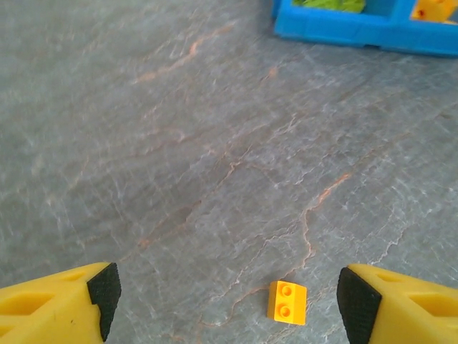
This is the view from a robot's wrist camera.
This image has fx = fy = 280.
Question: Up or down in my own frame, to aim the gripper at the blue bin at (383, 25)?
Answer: up

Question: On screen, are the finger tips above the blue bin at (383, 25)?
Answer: no

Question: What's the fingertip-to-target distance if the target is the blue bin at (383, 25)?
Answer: approximately 399 millimeters

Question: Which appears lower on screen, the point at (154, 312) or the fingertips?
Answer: the point at (154, 312)

